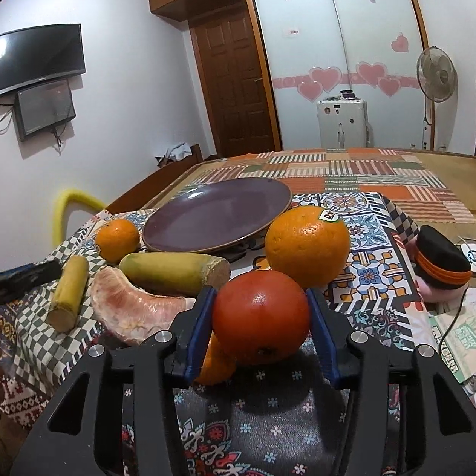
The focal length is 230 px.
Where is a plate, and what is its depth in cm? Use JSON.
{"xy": [217, 214], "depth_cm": 30.6}
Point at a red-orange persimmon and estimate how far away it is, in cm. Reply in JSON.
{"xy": [261, 318], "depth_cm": 9.1}
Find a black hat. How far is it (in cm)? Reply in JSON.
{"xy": [441, 267], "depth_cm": 27.1}
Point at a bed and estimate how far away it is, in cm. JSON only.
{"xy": [379, 175], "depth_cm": 81.0}
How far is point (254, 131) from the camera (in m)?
2.578
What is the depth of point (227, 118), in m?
2.558
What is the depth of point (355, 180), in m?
0.796
